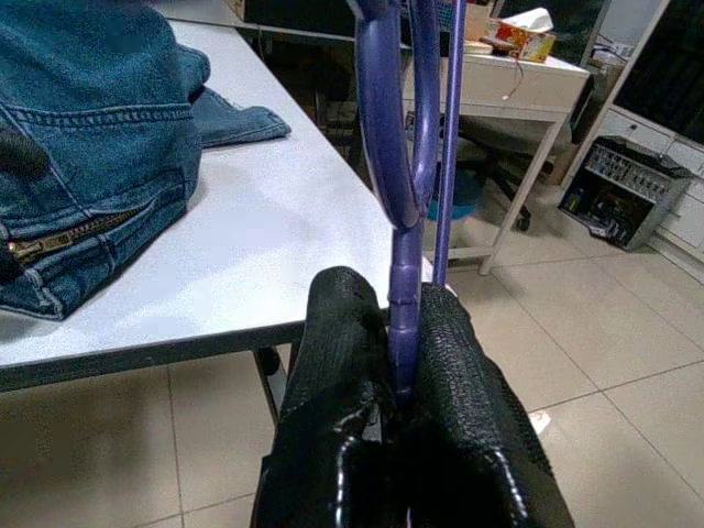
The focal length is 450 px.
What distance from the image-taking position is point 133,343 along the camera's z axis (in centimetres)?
21.4

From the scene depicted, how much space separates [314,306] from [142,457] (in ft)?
3.214

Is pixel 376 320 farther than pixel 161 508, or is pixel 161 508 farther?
pixel 161 508

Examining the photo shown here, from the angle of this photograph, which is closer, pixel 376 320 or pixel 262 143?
pixel 376 320

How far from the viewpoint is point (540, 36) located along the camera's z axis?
1.096m

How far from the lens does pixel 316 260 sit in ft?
0.941

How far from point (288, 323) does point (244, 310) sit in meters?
0.025

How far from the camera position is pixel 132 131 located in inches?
10.01

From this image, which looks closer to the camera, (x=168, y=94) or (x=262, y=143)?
(x=168, y=94)

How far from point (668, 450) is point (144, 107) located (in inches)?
54.95

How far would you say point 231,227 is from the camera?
30.2 centimetres

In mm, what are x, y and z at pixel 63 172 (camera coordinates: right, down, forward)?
(-142, -44, 223)

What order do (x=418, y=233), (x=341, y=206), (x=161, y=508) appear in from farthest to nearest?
(x=161, y=508), (x=341, y=206), (x=418, y=233)

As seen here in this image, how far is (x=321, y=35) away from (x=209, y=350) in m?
0.810

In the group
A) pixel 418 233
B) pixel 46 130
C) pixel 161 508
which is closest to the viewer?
pixel 418 233

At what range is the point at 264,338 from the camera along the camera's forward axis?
241 millimetres

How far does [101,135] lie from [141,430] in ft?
2.818

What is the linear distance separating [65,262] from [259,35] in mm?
745

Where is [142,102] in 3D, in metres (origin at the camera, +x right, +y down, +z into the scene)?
(-0.120, -0.091, 0.259)

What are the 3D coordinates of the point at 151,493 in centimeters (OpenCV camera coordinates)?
(-36.9, 43.2, 83.8)

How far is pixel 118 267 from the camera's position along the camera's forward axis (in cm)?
25.1

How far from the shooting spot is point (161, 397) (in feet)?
3.287

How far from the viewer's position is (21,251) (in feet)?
0.660
